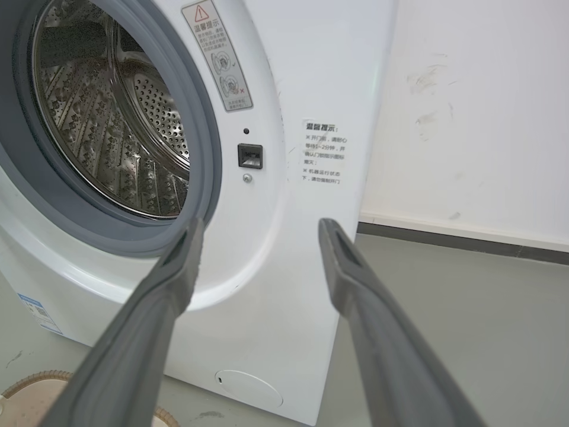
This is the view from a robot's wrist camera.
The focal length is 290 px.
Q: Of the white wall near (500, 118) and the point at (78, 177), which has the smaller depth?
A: the point at (78, 177)
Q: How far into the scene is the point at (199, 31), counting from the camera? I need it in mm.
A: around 213mm
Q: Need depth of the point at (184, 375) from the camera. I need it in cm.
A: around 51.1cm
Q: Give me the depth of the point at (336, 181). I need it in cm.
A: around 23.3cm
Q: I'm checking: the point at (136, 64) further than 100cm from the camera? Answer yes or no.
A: no
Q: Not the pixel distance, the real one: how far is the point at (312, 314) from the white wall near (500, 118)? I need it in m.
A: around 0.687m
